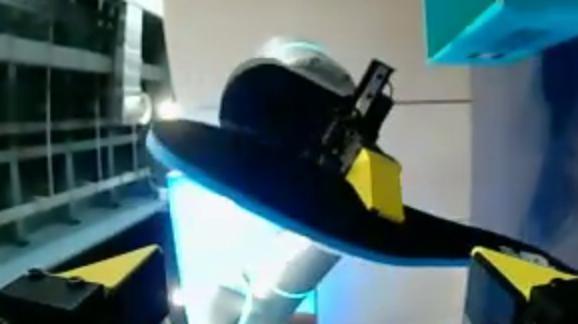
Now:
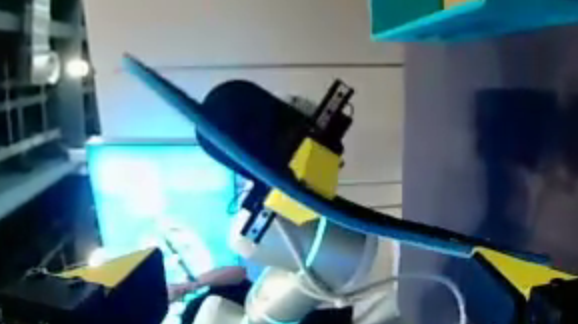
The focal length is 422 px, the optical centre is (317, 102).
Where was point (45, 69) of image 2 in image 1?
[135, 109]
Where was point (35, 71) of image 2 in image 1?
[125, 111]
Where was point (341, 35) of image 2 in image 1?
[420, 71]
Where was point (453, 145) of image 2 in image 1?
[512, 169]
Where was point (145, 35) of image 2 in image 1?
[227, 73]
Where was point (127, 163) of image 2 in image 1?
[206, 196]
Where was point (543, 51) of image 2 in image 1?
out of view
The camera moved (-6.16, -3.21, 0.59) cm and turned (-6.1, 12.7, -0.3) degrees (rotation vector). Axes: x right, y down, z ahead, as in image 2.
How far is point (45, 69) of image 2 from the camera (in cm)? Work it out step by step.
Same point in image 1: (135, 109)
Lens distortion: too large to triangulate
Depth ≈ 546.3 cm
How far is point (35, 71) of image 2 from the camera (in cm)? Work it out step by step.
Same point in image 1: (125, 111)
Lens distortion: too large to triangulate
Depth ≈ 531.4 cm
